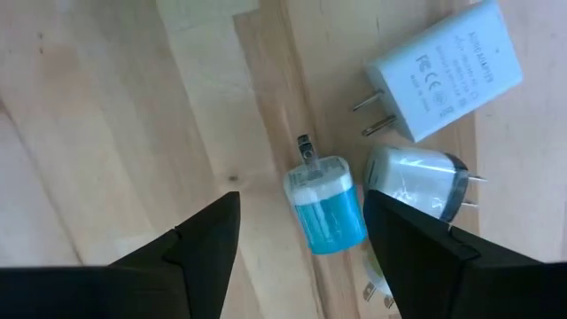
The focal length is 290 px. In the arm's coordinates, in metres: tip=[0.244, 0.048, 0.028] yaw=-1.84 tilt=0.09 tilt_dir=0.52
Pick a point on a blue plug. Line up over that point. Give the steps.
Blue plug: at (327, 203)
Where the gripper would land: (308, 195)
Offset right in the image ≈ 0.008 m
Offset up in the image ≈ -0.004 m
Image right, in the arm's axes = (cos(yaw), sin(yaw)) = (cos(-1.84), sin(-1.84)) = (-0.266, -0.964)
Image up, in the arm's axes = (-sin(yaw), cos(yaw)) = (0.964, -0.266)
Move = offset right × image right + offset up × image up = 0.008 × (-0.266, -0.964) + (-0.004) × (0.964, -0.266) = (-0.006, -0.007) m
New position = tip + move = (0.244, 0.048) + (-0.006, -0.007) = (0.238, 0.041) m
Distance to move = √((-0.006)² + (-0.007)²) = 0.009 m
Lined up to begin with (within 0.02 m)? 0.009 < 0.02, so yes
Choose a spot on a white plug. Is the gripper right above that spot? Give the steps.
White plug: at (440, 69)
Where the gripper would land: (308, 195)
Offset right in the image ≈ 0.049 m
Offset up in the image ≈ 0.050 m
Image right, in the arm's axes = (cos(yaw), sin(yaw)) = (cos(-1.84), sin(-1.84)) = (-0.266, -0.964)
Image up, in the arm's axes = (-sin(yaw), cos(yaw)) = (0.964, -0.266)
Move = offset right × image right + offset up × image up = 0.049 × (-0.266, -0.964) + 0.050 × (0.964, -0.266) = (0.035, -0.061) m
New position = tip + move = (0.244, 0.048) + (0.035, -0.061) = (0.279, -0.013) m
Distance to move = √(0.035² + (-0.061)²) = 0.070 m
Lined up (within 0.02 m)? 0.070 ≥ 0.02, so no
